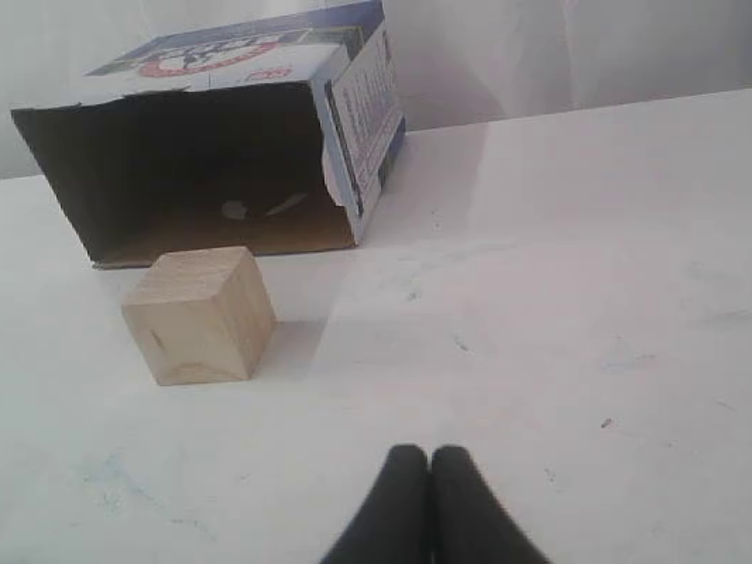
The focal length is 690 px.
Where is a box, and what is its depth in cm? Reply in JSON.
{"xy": [232, 133], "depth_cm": 69.5}
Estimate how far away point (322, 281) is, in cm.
49.7
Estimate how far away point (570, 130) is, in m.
0.63
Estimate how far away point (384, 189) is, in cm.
60.1
